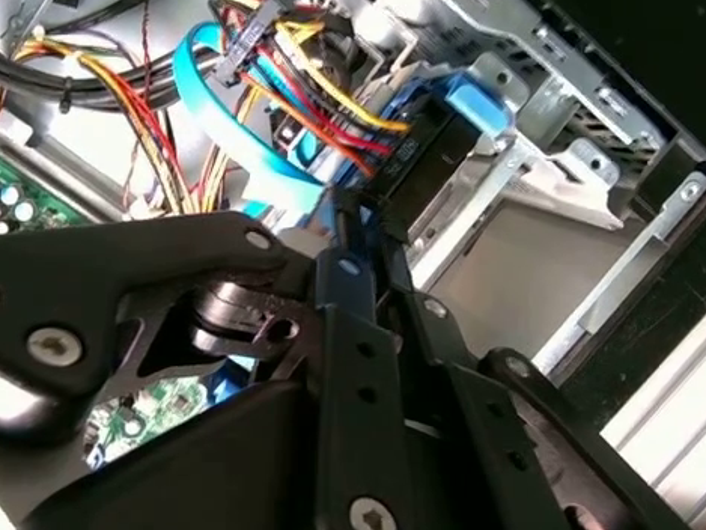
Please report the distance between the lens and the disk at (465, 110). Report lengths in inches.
About 6.2 in.
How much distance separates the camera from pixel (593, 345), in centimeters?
About 16.6 cm.
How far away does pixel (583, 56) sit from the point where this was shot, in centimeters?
About 15.2 cm.
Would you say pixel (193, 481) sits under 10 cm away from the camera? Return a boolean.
True
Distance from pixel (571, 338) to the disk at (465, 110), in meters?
About 0.069 m.
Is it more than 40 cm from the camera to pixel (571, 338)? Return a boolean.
False
